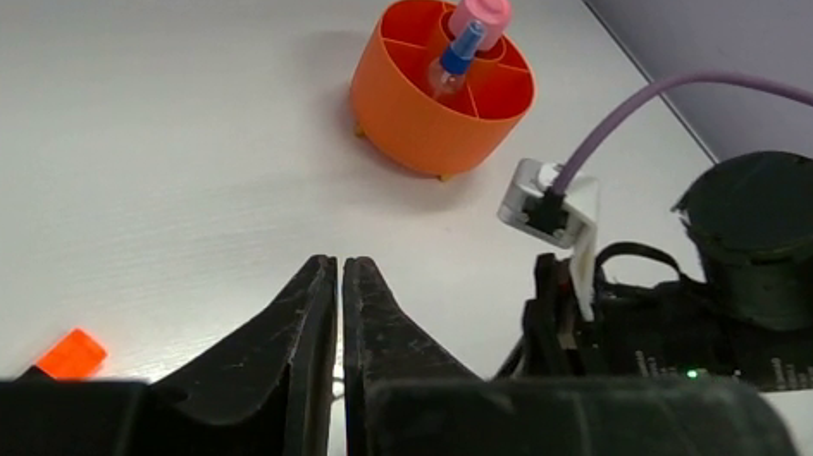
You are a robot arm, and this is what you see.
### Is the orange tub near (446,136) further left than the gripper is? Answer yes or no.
no

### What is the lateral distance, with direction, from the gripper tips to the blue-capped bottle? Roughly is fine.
7 cm to the right

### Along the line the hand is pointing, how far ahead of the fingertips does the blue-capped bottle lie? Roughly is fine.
32 cm

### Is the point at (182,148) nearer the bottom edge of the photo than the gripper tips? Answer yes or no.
no

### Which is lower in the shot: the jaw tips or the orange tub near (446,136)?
the jaw tips

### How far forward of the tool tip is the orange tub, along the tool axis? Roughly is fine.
30 cm

